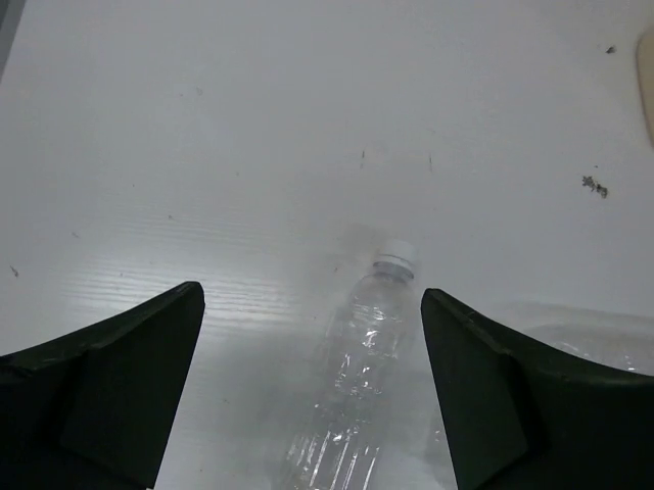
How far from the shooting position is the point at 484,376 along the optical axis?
9.0cm

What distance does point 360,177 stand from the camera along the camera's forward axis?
0.353 metres

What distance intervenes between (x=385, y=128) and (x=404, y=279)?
0.140 metres

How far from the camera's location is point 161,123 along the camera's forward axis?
33.4cm

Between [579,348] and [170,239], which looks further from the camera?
[579,348]

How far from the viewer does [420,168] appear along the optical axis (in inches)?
14.36

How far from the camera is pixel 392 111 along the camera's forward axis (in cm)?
37.3

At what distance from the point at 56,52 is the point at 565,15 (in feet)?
1.669

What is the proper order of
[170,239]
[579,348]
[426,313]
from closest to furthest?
[426,313] → [170,239] → [579,348]

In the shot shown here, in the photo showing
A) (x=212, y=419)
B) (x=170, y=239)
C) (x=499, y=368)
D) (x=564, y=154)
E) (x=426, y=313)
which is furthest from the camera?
(x=564, y=154)

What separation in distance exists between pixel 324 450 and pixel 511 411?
25.6cm

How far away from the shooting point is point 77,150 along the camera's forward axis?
1.043 ft

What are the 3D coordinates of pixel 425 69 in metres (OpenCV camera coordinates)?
(0.096, -0.175, 0.389)

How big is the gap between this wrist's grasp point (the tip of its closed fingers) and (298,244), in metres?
0.184

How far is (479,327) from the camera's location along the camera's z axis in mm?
101

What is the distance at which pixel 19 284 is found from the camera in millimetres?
291

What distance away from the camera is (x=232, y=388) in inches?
11.79

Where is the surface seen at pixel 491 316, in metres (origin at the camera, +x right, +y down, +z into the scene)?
(0.142, 0.059, 0.346)

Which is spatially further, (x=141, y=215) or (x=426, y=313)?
(x=141, y=215)

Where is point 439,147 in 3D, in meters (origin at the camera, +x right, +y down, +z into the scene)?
(0.105, -0.094, 0.373)

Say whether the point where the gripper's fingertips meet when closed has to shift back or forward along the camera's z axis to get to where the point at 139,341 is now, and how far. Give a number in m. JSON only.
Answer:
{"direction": "back", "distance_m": 0.048}

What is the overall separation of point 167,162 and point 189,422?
0.665 ft

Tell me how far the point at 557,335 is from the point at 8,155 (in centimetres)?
47.8

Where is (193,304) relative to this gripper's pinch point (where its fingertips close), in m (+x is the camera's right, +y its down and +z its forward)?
(-0.041, 0.003, -0.008)

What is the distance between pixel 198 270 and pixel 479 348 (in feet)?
0.852

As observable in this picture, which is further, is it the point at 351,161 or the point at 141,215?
the point at 351,161

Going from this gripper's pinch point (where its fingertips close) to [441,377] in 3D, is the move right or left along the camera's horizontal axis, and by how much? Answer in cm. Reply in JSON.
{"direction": "right", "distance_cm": 4.2}
